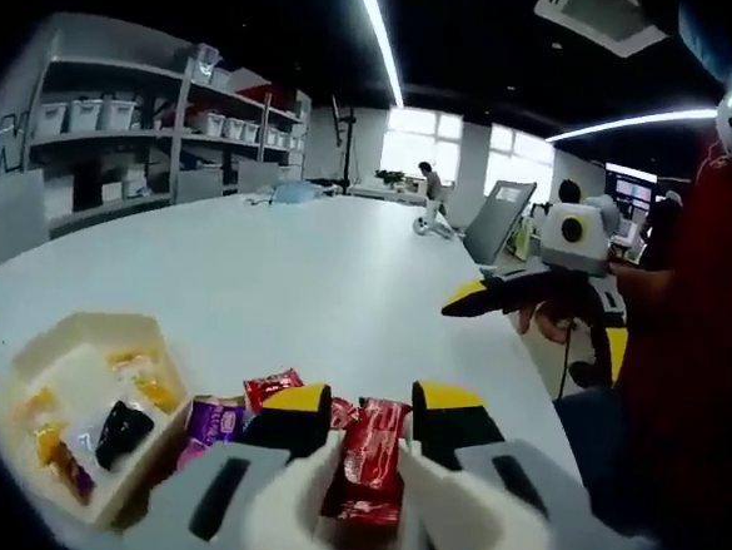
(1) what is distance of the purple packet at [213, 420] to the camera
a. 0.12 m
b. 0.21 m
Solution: a
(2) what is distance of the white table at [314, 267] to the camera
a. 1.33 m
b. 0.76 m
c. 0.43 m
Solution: c
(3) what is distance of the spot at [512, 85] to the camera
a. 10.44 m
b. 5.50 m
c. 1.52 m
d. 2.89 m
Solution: d
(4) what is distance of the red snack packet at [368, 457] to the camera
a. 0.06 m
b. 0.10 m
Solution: b
